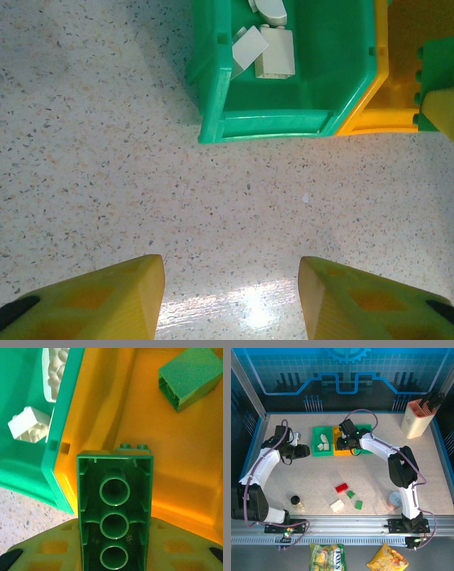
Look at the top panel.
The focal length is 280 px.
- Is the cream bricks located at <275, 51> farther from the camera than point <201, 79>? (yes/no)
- yes
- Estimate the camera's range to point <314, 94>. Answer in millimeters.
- It's 245 mm away.
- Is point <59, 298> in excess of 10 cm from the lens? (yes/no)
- no
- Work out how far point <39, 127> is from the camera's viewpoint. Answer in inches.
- It's roughly 7.4 in from the lens.
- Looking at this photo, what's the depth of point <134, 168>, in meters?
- The depth is 0.212 m.
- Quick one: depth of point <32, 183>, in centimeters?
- It's roughly 18.8 cm from the lens.
